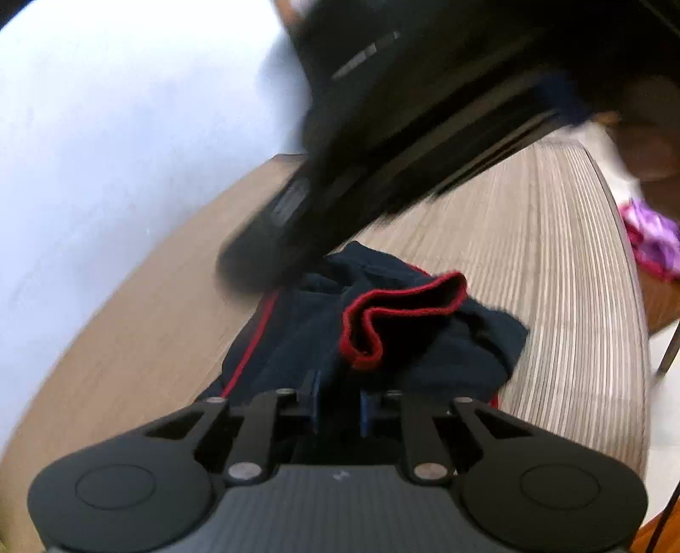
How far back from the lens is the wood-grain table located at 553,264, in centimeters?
About 23.3 cm.

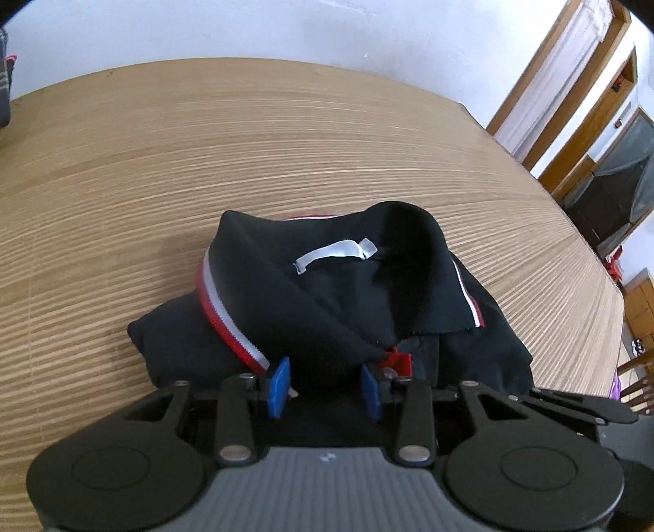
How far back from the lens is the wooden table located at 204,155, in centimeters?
About 26.7 cm.

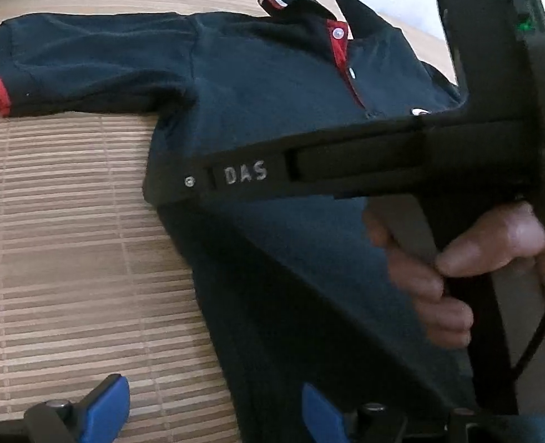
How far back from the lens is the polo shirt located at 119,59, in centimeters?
About 29.9 cm.

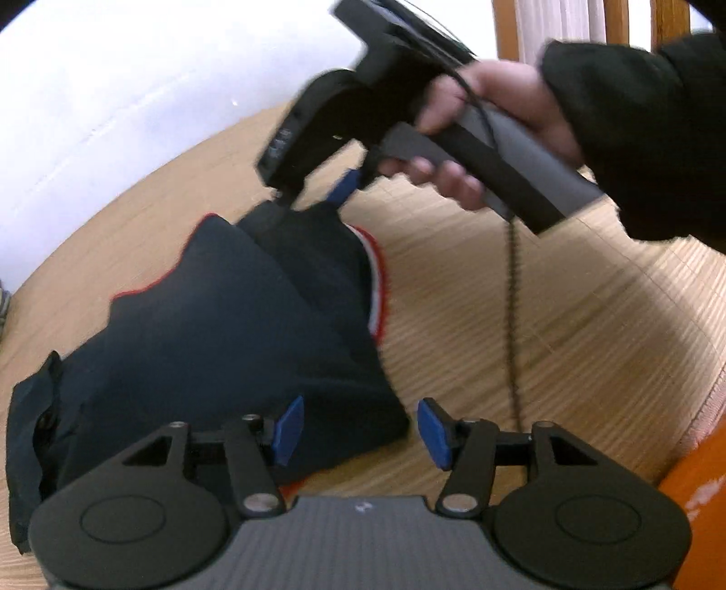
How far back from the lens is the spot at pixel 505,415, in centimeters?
About 18.5 cm.

